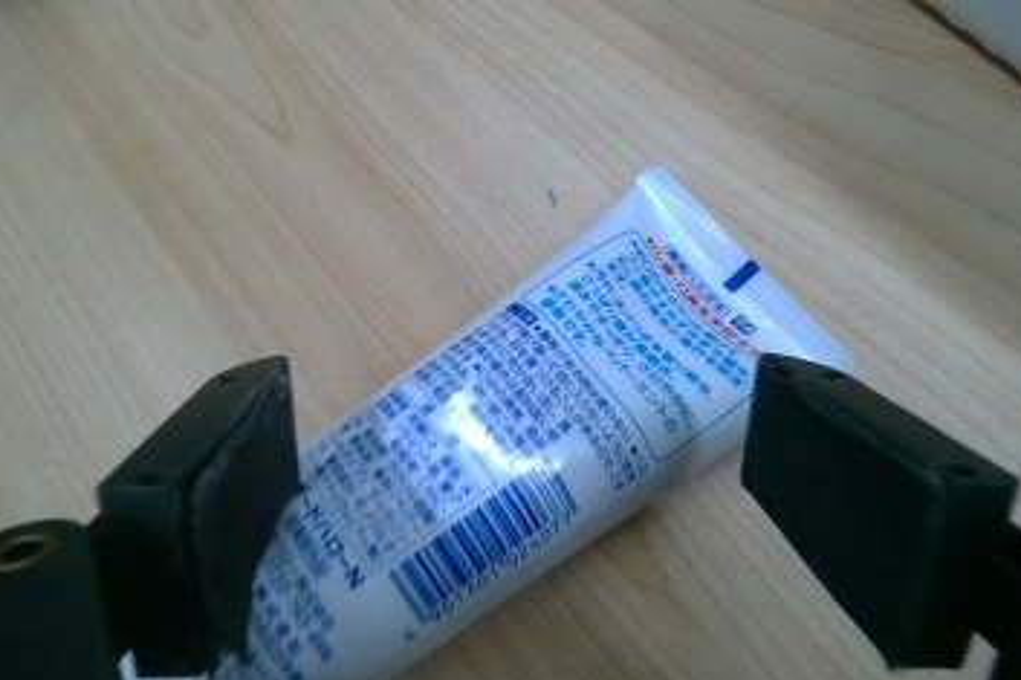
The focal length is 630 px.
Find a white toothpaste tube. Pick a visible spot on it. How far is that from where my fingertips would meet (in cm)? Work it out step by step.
Where the fingertips would meet: at (520, 383), depth ≈ 11.2 cm
White toothpaste tube: at (579, 397), depth ≈ 11.0 cm
Forward = object depth − fingertip depth = 11.0 − 11.2 = -0.2 cm
Right of the fingertips ≈ 1.0 cm
Down from the fingertips ≈ 0.2 cm
Total distance = √(forward² + right² + down²) = √((-0.2)² + 1.0² + 0.2²) = 1.0 cm
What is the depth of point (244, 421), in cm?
7.6
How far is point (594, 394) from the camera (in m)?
0.11
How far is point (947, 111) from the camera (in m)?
0.15
